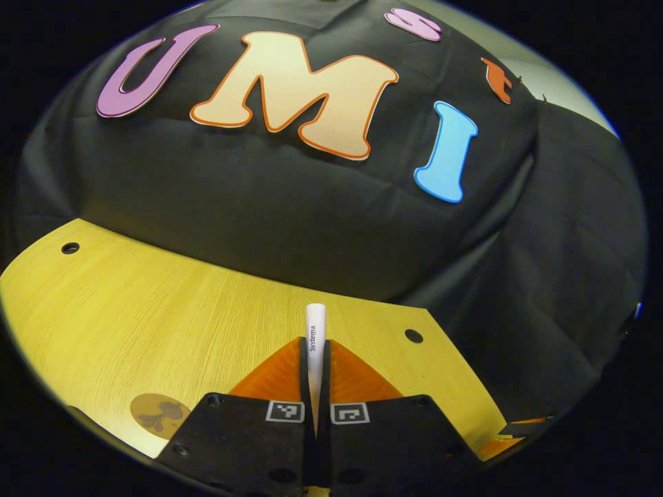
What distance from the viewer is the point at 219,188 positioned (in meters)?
0.396

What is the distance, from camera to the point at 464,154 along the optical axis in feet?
1.517

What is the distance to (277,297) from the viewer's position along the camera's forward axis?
0.469 metres

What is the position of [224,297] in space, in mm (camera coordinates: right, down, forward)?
(-215, 113, 396)

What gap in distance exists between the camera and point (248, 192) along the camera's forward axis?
1.362 ft

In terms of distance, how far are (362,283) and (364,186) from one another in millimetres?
297

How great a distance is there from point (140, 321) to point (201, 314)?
0.118 m

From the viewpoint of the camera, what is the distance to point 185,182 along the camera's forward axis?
1.211ft

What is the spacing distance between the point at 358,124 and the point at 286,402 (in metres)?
0.485

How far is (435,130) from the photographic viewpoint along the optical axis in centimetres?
41.8

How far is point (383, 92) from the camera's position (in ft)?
1.160

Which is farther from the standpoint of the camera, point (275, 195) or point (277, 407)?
point (275, 195)

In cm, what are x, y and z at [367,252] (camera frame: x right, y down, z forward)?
(9.1, 1.1, 54.4)

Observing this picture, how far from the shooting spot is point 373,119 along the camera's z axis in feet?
1.263

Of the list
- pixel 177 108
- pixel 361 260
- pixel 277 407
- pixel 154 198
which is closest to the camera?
pixel 277 407

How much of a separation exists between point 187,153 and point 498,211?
2.927 ft

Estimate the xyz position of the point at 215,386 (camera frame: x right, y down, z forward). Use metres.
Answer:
(-0.154, 0.212, 0.213)

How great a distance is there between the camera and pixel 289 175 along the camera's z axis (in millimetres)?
415

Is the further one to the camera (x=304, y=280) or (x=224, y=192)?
(x=304, y=280)

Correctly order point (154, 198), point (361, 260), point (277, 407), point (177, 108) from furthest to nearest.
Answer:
1. point (361, 260)
2. point (154, 198)
3. point (177, 108)
4. point (277, 407)

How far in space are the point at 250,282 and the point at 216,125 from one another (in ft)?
1.304

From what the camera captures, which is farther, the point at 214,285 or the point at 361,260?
the point at 361,260

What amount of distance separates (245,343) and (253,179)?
13.75 inches
